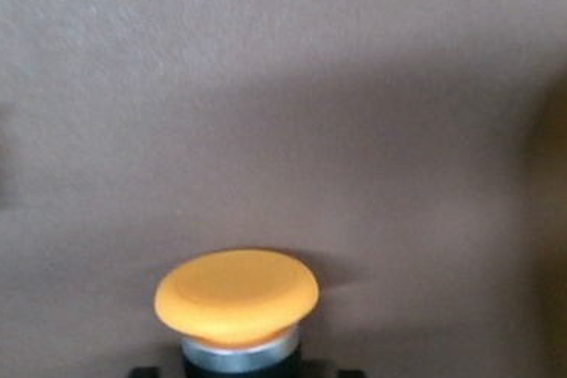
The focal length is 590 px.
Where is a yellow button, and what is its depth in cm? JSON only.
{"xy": [237, 299], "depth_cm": 13.6}
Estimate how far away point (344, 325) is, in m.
0.161
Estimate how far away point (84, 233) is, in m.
0.162
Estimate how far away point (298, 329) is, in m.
0.147
